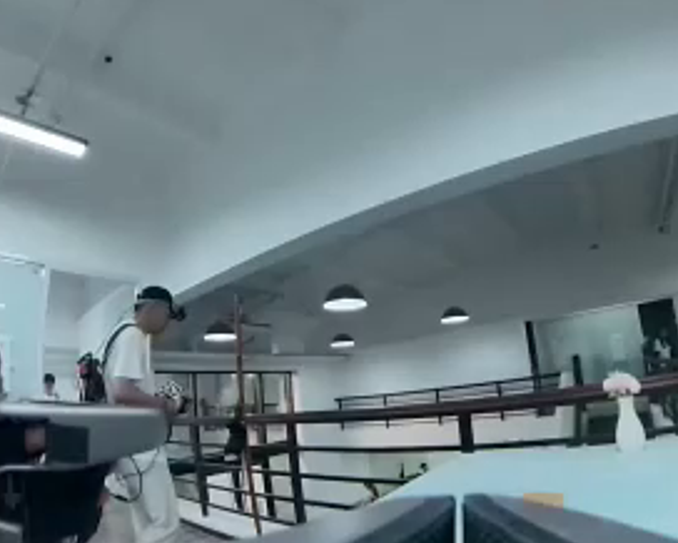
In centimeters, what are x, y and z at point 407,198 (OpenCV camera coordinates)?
(38.1, -43.0, 214.8)

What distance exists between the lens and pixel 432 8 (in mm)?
2404

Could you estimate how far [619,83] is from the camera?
1422 mm

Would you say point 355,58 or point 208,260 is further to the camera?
point 208,260

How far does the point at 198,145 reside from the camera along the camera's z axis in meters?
4.076

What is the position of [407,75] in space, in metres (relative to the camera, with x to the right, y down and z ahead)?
(0.398, -1.325, 2.399)

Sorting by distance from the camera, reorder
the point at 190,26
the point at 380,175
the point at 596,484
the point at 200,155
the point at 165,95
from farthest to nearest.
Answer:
the point at 200,155 > the point at 165,95 > the point at 190,26 > the point at 380,175 > the point at 596,484

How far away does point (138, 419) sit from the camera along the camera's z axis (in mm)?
207

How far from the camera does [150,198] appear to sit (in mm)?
4362

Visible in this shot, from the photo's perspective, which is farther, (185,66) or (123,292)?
(123,292)

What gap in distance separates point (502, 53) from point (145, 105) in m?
3.157

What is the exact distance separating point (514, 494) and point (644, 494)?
350mm

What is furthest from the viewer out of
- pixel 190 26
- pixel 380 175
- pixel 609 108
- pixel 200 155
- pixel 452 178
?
pixel 200 155

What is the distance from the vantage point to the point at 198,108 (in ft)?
11.906

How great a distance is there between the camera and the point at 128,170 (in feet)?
13.586

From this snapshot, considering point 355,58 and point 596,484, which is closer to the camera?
point 596,484

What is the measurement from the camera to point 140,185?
14.148 feet

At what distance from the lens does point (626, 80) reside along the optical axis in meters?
1.398

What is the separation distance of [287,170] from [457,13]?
1.663m

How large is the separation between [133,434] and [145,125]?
425.0cm

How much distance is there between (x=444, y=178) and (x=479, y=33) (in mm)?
1064

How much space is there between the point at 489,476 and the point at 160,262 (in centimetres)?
406.9

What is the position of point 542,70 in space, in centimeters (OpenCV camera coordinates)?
(103.1, -114.1, 174.1)
